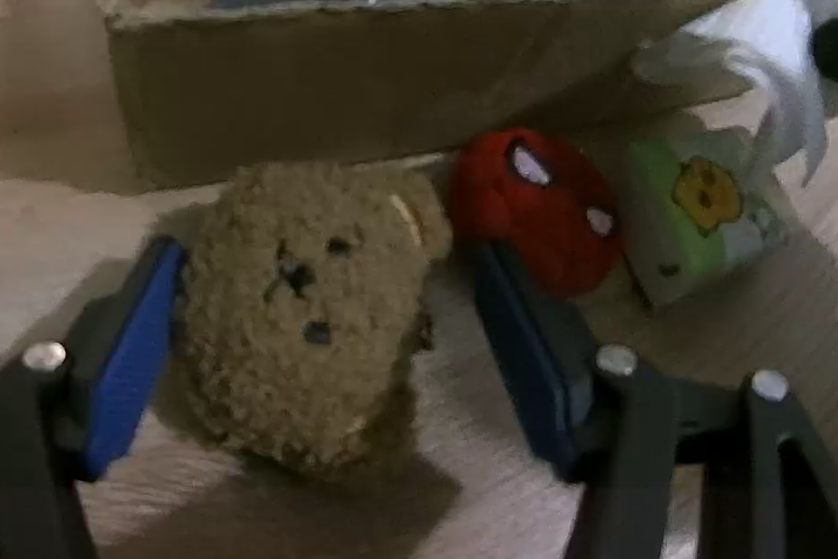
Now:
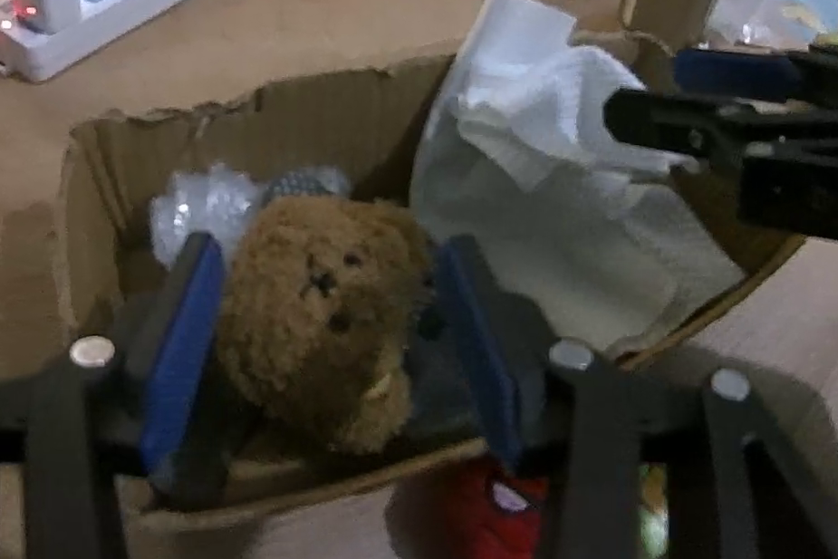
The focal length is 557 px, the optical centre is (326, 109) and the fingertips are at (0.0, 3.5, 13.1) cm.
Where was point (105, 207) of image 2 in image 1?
out of view
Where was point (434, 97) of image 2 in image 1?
out of view
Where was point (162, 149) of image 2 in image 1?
out of view
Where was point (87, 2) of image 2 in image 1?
out of view
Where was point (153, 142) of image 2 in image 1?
out of view
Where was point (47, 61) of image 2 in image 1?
out of view
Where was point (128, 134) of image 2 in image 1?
out of view
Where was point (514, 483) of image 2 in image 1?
[536, 154]
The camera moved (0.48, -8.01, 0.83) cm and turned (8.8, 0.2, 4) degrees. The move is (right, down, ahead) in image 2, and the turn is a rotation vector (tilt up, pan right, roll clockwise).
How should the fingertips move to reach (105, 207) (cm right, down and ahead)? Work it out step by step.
Same point in image 1: out of view, so can't triangulate
Depth by eye ≈ 18.1 cm
Right of the camera ≈ -7.7 cm
Down from the camera ≈ 3.4 cm
Offset = (right, down, depth) - fingertips = (-7.7, 3.4, 18.1) - (0.0, 3.5, 13.1) = (-7.7, -0.1, 5.0) cm
Would the fingertips close on that exact spot? no
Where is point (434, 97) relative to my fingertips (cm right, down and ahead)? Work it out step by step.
Same point in image 1: out of view, so can't triangulate
Depth by eye ≈ 21.0 cm
Right of the camera = (x - centre x) · depth / focal length = (434 - 326) · 21.0 / 557 = 4.1 cm
Down from the camera = (y - centre y) · depth / focal length = (97 - 109) · 21.0 / 557 = -0.5 cm
Offset = (right, down, depth) - fingertips = (4.1, -0.5, 21.0) - (0.0, 3.5, 13.1) = (4.1, -4.0, 7.9) cm
Would the fingertips close on that exact spot? no
